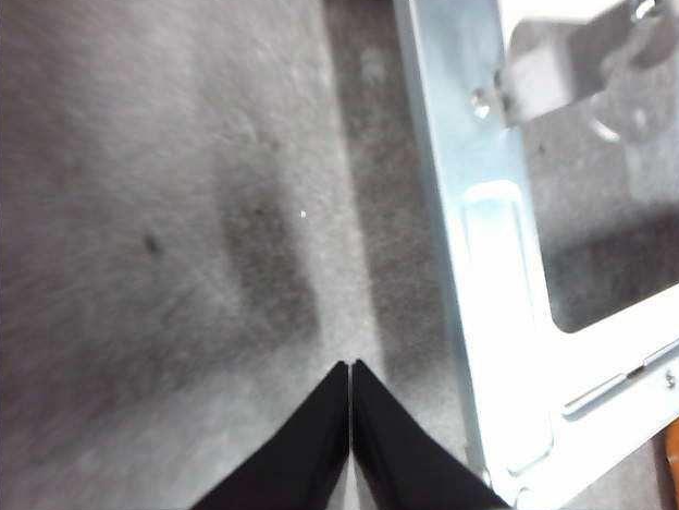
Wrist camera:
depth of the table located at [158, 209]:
12cm
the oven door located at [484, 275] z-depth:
12cm
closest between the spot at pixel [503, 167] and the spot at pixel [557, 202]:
The spot at pixel [503, 167]
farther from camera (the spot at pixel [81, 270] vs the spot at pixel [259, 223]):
The spot at pixel [259, 223]
